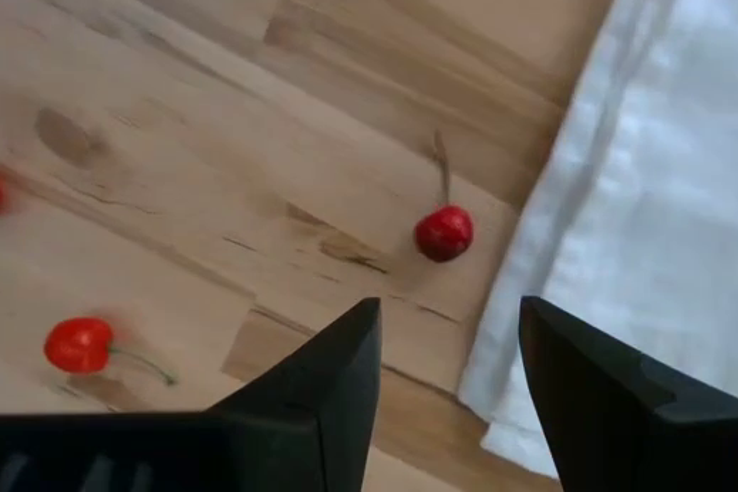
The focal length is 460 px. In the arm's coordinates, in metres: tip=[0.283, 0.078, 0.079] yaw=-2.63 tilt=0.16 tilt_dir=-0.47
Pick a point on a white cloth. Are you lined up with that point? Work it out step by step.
White cloth: pixel (688, 165)
Where the gripper would land: (457, 242)
Gap right in the picture ≈ 0.086 m
Gap up in the picture ≈ 0.031 m
Picture right, in the arm's axes = (cos(yaw), sin(yaw)) = (cos(-2.63), sin(-2.63)) = (-0.872, -0.490)
Picture up, in the arm's axes = (-sin(yaw), cos(yaw)) = (0.490, -0.872)
Move = gap right × picture right + gap up × picture up = 0.086 × (-0.872, -0.490) + 0.031 × (0.490, -0.872) = (-0.060, -0.069) m
Target = tip + move = (0.283, 0.078) + (-0.060, -0.069) = (0.223, 0.009) m
Distance to move = √((-0.060)² + (-0.069)²) = 0.091 m
Lined up (within 0.02 m)? 0.091 ≥ 0.02, so no
